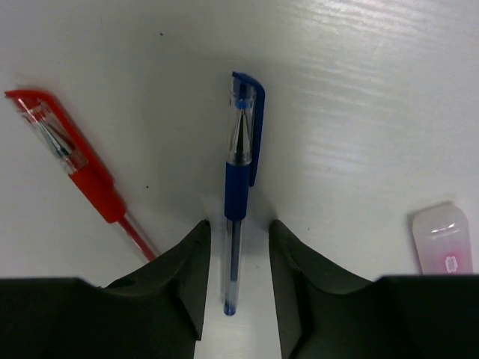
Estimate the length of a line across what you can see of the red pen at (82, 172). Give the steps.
Real size ≈ 1.4 cm
Edges: (72, 181), (99, 160)
Apparent size = √((99 - 72)² + (181 - 160)²) = 34 px
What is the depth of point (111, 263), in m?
0.167
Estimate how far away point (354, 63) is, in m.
0.103
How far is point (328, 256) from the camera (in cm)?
16.1
